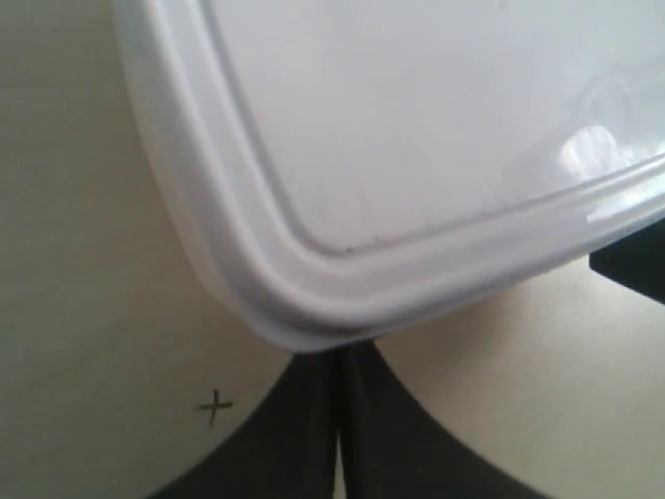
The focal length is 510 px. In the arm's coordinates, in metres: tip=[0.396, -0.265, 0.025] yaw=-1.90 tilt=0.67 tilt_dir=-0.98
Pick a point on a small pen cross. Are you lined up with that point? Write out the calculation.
Small pen cross: pixel (215, 405)
Where the gripper would land if it went straight down: (275, 350)
Error right in the picture ≈ -0.017 m
Error up in the picture ≈ -0.014 m
Picture right, in the arm's axes = (cos(yaw), sin(yaw)) = (cos(-1.90), sin(-1.90)) = (-0.323, -0.946)
Picture up, in the arm's axes = (-sin(yaw), cos(yaw)) = (0.946, -0.323)
Move = error right × picture right + error up × picture up = -0.017 × (-0.323, -0.946) + (-0.014) × (0.946, -0.323) = (-0.008, 0.021) m
Goal = tip + move = (0.396, -0.265) + (-0.008, 0.021) = (0.388, -0.244) m
Distance to move = √((-0.008)² + 0.021²) = 0.022 m
Lined up (within 0.02 m)? 0.022 ≥ 0.02, so no
